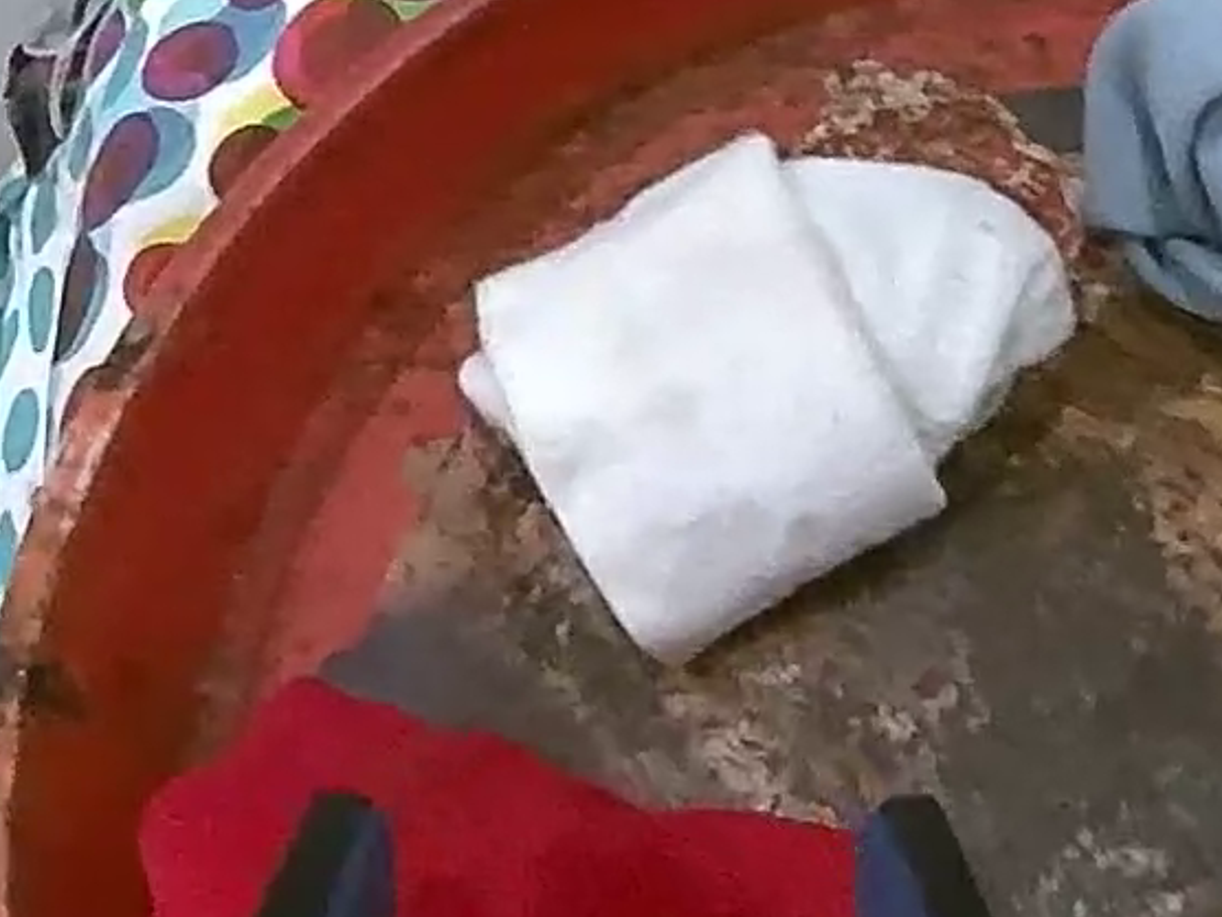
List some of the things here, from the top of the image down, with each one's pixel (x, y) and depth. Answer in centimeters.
white sock: [957, 291]; 17.6 cm
white folded cloth: [750, 377]; 17.7 cm

